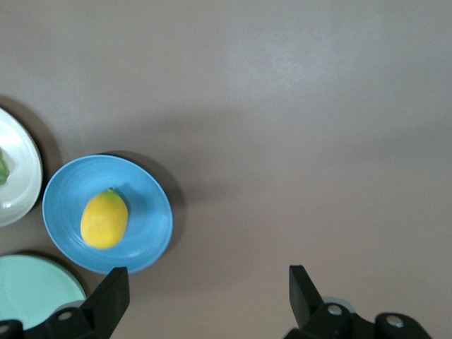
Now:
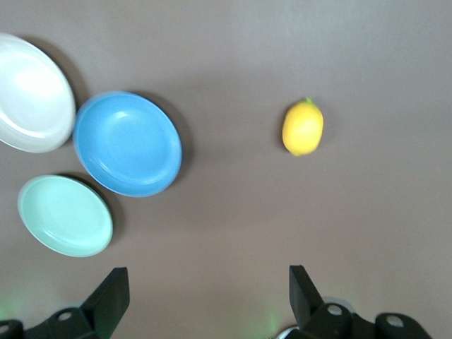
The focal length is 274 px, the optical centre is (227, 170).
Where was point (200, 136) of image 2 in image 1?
[192, 199]
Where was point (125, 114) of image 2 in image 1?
[101, 177]
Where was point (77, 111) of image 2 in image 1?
[46, 176]
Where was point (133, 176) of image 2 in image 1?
[113, 249]
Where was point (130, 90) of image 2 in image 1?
[106, 151]
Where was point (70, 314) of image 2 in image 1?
on the gripper
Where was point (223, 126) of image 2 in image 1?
[218, 186]
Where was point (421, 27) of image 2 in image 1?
[424, 75]
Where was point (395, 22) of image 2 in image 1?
[398, 71]
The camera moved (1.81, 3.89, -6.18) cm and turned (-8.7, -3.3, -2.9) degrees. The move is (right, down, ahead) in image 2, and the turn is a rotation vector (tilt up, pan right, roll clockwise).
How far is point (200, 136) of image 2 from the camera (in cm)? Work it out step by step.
In image 1: (192, 199)
Lens distortion: small
With the camera's turn undone = (192, 199) rotated by (8.7, 3.3, 2.9) degrees = (208, 156)
Disparity in y = 156 - 136 = 20 px
Pixels from centre = 156 - 170 = -14 px
Depth = (focal length * move down - pixels from centre * move ahead) / disparity = (274 * 3.89 - (-14) * (-6.18)) / 20 = (1065.86 - 86.52) / 20 = 979.34 / 20 = 49.0 cm
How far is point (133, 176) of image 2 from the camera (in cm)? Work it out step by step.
In image 1: (113, 249)
Lens distortion: small
With the camera's turn undone = (113, 249) rotated by (8.7, 3.3, 2.9) degrees = (132, 199)
Disparity in y = 199 - 176 = 23 px
Pixels from centre = 199 - 170 = 29 px
Depth = (focal length * move down - pixels from centre * move ahead) / disparity = (274 * 3.89 - 29 * (-6.18)) / 23 = (1065.86 - (-179.22)) / 23 = 1245.08 / 23 = 54.1 cm
